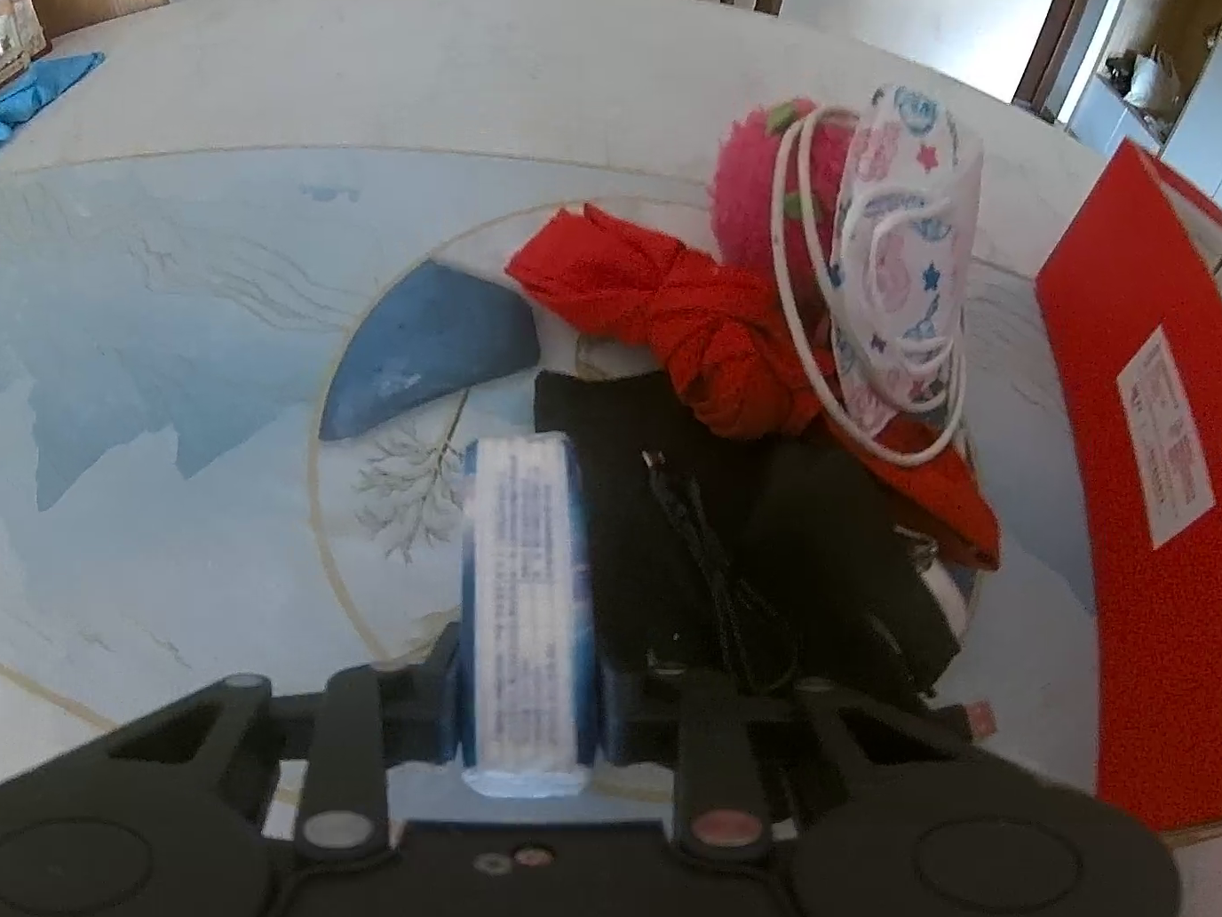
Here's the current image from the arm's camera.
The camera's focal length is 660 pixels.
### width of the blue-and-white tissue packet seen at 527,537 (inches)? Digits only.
1.0

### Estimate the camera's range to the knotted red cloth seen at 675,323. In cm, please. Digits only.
18.9

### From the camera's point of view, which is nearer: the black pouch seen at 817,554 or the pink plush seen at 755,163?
black pouch

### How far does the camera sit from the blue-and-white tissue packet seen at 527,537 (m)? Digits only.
0.130

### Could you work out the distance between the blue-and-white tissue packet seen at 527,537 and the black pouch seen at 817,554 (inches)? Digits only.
3.0

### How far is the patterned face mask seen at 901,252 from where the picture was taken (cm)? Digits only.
16.5

